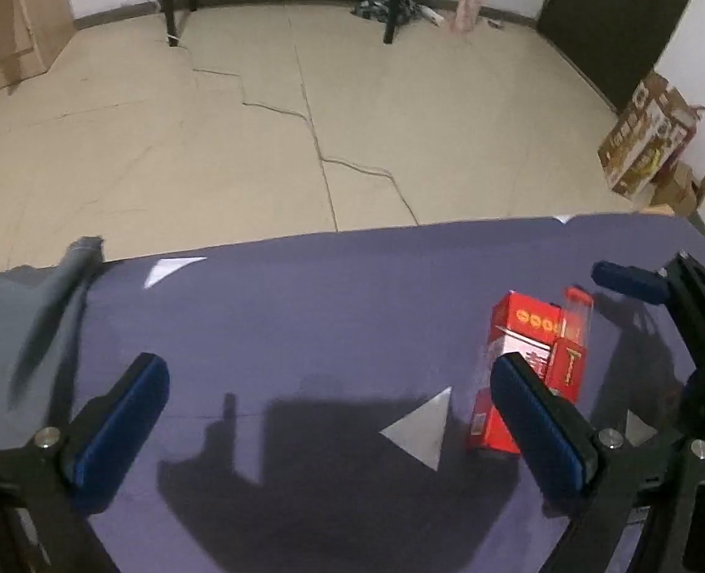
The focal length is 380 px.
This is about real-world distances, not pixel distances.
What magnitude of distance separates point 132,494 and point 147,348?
0.088 metres

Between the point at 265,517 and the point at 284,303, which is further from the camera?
the point at 284,303

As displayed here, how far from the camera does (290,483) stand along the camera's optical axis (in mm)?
182

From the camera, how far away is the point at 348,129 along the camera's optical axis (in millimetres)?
1043

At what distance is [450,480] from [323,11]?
1.864 m

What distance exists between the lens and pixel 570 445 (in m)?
0.073

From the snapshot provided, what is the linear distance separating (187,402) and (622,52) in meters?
2.149

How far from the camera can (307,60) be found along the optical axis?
47.37 inches

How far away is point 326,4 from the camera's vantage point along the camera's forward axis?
1493 mm

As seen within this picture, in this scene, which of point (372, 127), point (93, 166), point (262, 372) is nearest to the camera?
point (262, 372)

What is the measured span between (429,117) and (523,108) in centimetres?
47.8

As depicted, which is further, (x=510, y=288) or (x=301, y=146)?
(x=301, y=146)

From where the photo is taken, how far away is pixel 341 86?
1.147 m

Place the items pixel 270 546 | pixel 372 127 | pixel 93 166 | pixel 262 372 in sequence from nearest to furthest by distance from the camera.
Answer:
1. pixel 270 546
2. pixel 262 372
3. pixel 93 166
4. pixel 372 127

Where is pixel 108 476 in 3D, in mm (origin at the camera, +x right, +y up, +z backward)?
(-54, -46, -67)

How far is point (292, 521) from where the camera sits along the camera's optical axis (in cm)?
17.2

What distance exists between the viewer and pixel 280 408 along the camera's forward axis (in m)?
0.201

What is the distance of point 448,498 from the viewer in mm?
187

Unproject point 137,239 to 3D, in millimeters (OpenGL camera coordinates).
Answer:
(-490, 99, -774)

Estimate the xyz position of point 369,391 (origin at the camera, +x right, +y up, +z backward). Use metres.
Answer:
(0.010, -0.059, -0.212)

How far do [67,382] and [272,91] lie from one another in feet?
3.728

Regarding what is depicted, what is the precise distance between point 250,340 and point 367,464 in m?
0.097

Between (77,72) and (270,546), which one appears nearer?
(270,546)
